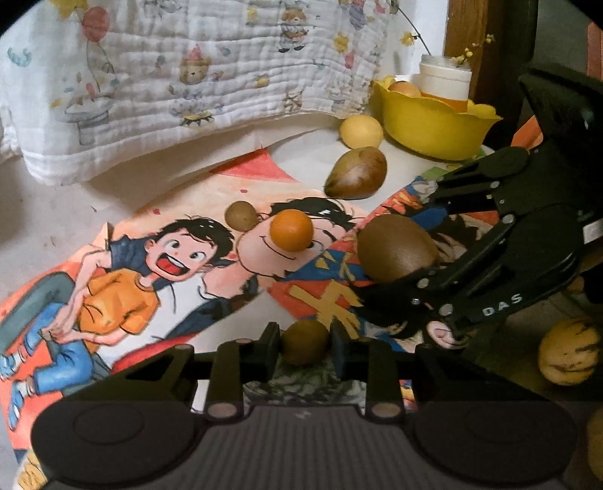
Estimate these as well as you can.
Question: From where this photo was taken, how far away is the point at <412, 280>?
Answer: Approx. 15.7 centimetres

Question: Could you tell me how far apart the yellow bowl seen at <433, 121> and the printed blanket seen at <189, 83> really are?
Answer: Approx. 30.8 centimetres

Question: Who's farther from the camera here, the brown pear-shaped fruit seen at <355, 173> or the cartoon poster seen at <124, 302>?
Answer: The brown pear-shaped fruit

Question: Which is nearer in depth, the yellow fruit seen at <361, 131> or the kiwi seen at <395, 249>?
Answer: The kiwi

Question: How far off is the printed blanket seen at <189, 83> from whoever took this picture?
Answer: Approx. 17.8 centimetres

